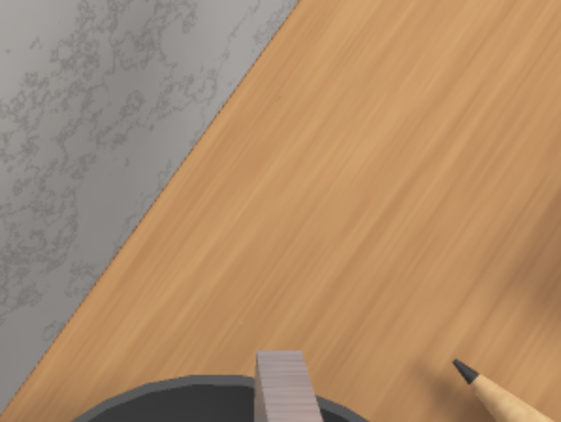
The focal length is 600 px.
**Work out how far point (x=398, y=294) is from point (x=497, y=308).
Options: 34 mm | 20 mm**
34 mm

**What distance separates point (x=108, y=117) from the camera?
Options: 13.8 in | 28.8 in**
28.8 in

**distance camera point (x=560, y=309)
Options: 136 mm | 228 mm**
228 mm

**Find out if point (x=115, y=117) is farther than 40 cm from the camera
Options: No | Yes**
Yes

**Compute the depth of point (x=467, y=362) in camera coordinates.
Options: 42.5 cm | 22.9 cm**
22.9 cm

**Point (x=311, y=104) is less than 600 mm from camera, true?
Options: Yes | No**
Yes

